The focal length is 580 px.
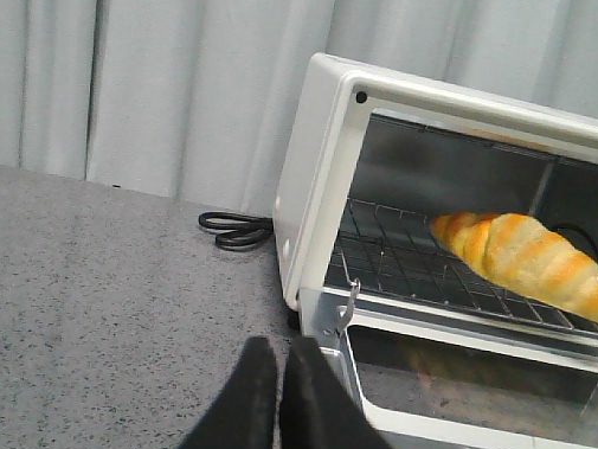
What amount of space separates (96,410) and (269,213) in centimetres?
40.6

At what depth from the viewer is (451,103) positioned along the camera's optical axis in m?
0.388

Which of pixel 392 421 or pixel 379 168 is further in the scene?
pixel 379 168

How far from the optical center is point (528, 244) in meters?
0.429

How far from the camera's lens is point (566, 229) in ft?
1.938

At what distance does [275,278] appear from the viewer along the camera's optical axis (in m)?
0.541

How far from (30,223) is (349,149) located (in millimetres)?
311

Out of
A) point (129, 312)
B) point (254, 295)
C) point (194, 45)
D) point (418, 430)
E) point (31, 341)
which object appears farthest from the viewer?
point (194, 45)

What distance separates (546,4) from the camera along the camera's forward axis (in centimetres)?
66.6

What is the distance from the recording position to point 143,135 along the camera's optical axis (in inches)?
26.05

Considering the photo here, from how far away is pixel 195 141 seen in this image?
2.246ft

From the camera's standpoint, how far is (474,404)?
423mm

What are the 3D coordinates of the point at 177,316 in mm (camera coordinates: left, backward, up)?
(91, -437, -69)

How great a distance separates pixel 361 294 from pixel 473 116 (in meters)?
0.155

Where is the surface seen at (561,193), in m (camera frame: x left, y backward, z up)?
(-0.267, -0.606, 0.032)

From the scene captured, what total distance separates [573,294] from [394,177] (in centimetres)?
28.3

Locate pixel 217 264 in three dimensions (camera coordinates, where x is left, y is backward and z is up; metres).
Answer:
(0.076, -0.541, -0.037)

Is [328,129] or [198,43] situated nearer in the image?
[328,129]

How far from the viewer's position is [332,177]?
0.402 meters

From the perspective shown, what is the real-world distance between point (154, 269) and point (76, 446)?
0.216 m

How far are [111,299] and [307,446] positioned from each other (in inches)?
15.39

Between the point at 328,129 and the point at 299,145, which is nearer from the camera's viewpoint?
the point at 328,129

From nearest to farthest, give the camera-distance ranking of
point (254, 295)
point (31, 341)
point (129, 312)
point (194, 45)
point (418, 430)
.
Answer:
point (418, 430), point (31, 341), point (129, 312), point (254, 295), point (194, 45)
